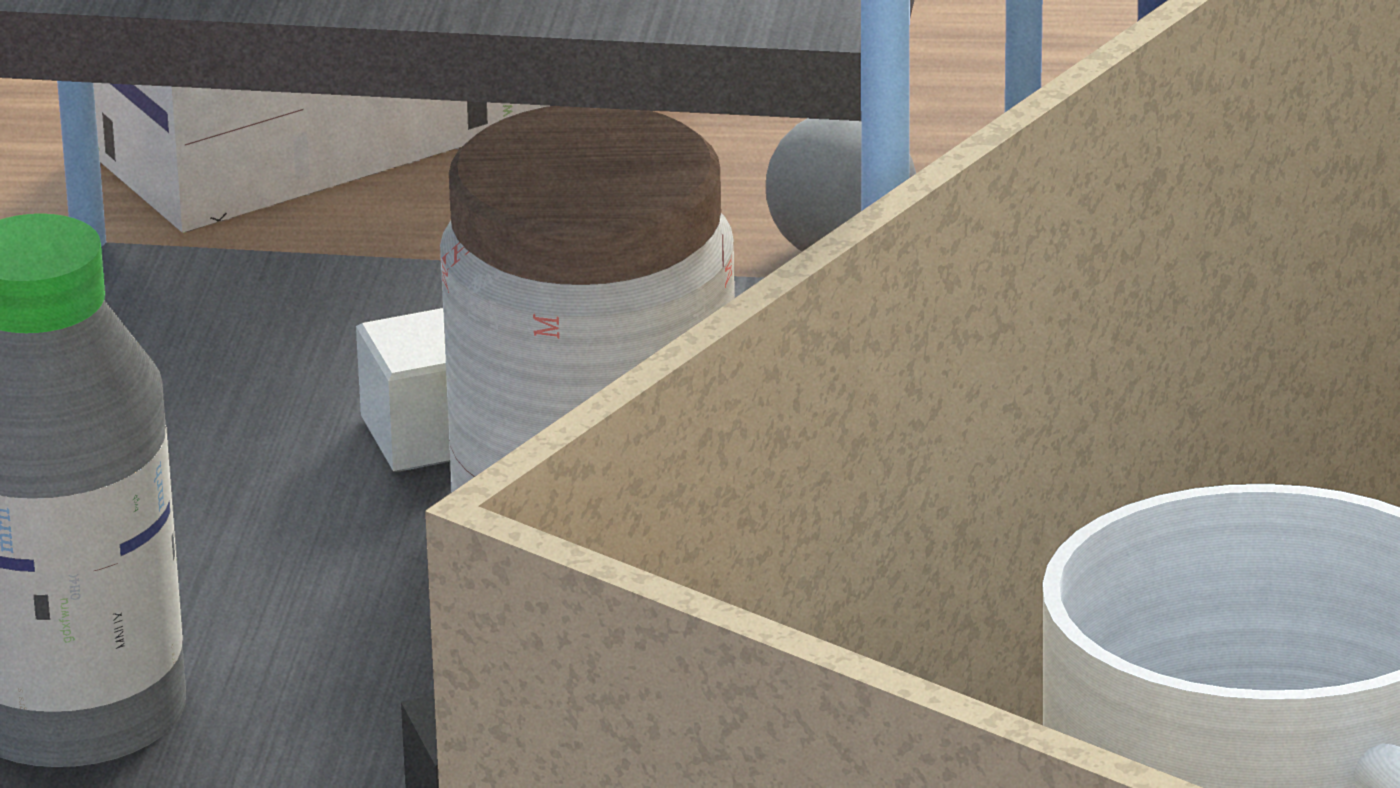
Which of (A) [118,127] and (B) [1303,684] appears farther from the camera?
(A) [118,127]

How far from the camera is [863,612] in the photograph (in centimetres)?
109.6

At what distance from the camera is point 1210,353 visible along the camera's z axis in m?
1.183

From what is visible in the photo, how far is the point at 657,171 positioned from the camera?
122.8 centimetres

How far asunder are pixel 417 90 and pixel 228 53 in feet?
0.122

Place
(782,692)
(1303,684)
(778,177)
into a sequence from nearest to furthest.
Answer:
(782,692)
(1303,684)
(778,177)

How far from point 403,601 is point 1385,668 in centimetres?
32.6

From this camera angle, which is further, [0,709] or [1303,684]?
[0,709]

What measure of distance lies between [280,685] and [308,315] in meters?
0.170

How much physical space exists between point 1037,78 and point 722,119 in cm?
16.9

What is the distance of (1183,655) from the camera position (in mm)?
1078

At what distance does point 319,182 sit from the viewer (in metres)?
1.530

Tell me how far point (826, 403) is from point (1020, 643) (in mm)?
111

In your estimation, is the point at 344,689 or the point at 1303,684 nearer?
the point at 1303,684

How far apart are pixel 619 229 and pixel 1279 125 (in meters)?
0.142

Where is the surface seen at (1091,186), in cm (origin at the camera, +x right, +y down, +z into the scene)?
(7.7, -4.1, 111.9)

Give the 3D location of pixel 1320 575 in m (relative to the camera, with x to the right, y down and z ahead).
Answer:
(0.117, 0.034, 1.070)

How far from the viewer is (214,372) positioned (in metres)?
1.421

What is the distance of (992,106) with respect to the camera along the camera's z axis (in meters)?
1.568

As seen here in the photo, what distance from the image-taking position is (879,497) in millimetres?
1088

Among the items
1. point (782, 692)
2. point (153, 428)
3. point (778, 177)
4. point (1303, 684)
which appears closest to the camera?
point (782, 692)

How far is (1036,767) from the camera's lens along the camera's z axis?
911 millimetres

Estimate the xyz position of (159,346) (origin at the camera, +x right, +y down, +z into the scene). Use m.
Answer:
(-0.136, -0.012, 1.433)
